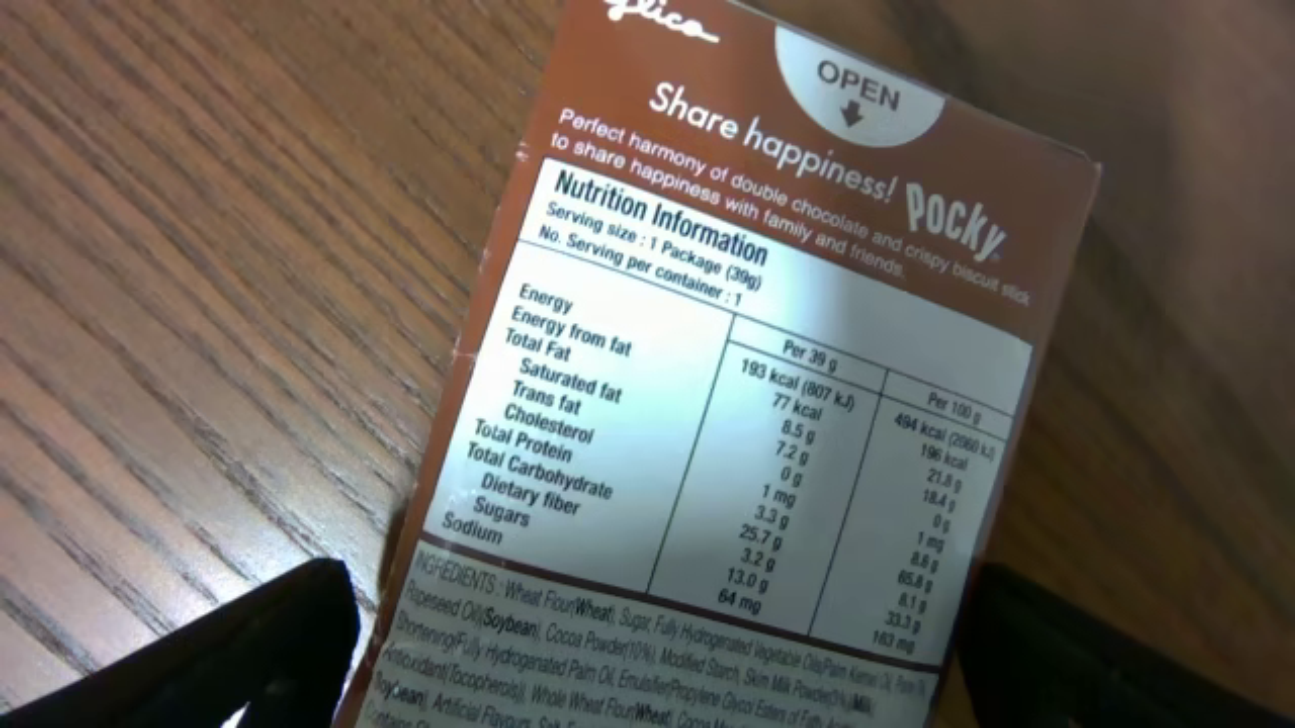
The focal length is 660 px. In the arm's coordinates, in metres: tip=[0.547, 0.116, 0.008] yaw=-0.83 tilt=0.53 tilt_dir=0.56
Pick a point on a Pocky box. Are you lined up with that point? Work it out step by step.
Pocky box: pixel (812, 346)
Where the gripper would land: (646, 597)
Gap right in the picture ≈ 0.020 m
Gap up in the picture ≈ 0.036 m
Picture right, in the arm's axes = (cos(yaw), sin(yaw)) = (cos(-0.83), sin(-0.83)) = (0.675, -0.738)
Picture up, in the arm's axes = (-sin(yaw), cos(yaw)) = (0.738, 0.675)
Move = gap right × picture right + gap up × picture up = 0.020 × (0.675, -0.738) + 0.036 × (0.738, 0.675) = (0.040, 0.010) m
New position = tip + move = (0.547, 0.116) + (0.040, 0.010) = (0.587, 0.126) m
Length of the move = √(0.040² + 0.010²) = 0.041 m
Lined up (within 0.02 m)? 0.041 ≥ 0.02, so no
